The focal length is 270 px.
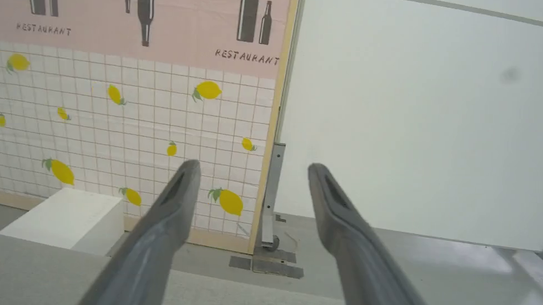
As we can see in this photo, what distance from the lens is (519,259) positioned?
120.7 cm

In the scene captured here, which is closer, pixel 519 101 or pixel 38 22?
pixel 38 22

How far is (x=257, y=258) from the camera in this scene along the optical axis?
94.4 cm

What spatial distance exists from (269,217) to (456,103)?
0.75 m

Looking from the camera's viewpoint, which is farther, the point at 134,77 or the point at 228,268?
the point at 228,268

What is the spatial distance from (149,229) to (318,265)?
3.251 ft

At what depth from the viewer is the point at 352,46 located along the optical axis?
87.8 cm

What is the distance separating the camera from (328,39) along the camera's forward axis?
871 mm

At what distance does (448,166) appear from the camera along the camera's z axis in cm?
102.1

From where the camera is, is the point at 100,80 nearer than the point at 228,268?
Yes

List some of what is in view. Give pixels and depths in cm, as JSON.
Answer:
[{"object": "white partition", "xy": [444, 112], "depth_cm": 95.1}, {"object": "white block", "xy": [66, 217], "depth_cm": 75.7}]

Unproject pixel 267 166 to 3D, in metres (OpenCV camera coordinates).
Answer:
(-0.013, 0.041, 0.838)

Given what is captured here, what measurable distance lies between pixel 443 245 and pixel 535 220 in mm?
330

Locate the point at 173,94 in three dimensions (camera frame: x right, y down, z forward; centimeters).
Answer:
(-28.2, -16.8, 76.5)

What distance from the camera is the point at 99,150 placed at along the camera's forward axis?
0.83 metres

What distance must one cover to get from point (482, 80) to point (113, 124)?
1170 mm

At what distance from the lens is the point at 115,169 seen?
857 millimetres

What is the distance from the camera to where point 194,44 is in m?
0.72
